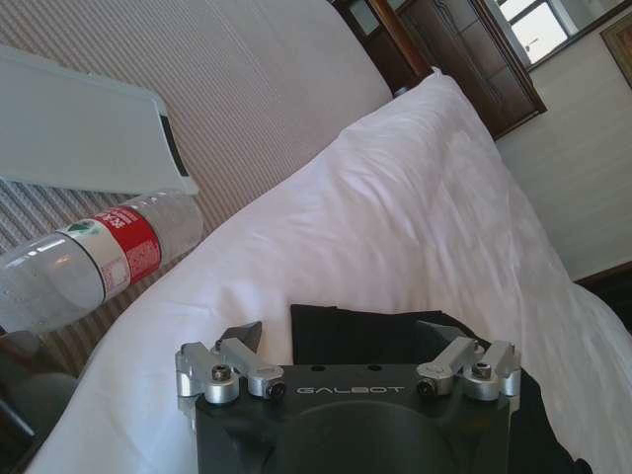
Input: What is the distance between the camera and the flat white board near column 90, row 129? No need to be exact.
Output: 15 inches
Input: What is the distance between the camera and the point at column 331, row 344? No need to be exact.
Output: 10 inches
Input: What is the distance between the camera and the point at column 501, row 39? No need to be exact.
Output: 99 inches
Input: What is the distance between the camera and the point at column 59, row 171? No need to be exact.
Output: 13 inches
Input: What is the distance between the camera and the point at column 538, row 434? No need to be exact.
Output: 16 inches
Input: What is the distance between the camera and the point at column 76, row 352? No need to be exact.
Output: 11 inches
